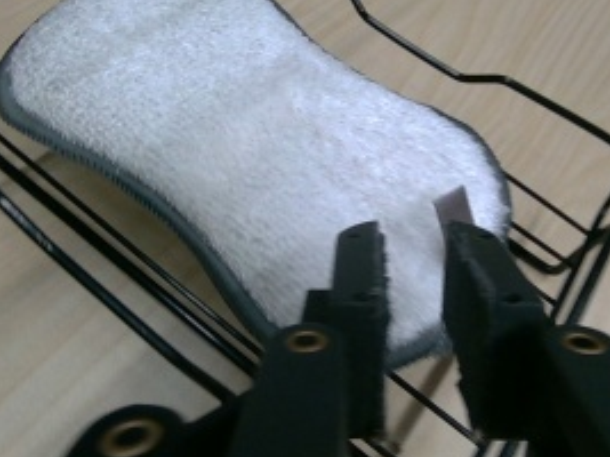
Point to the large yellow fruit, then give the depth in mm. This photo doesn't show any large yellow fruit.
Give the depth of the sponge located at (x=252, y=154) relative to the camera. Answer in a sentence. Seen from the camera, the sponge located at (x=252, y=154) lies at a depth of 149 millimeters.
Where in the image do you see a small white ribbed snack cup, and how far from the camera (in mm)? I can't see the small white ribbed snack cup here.
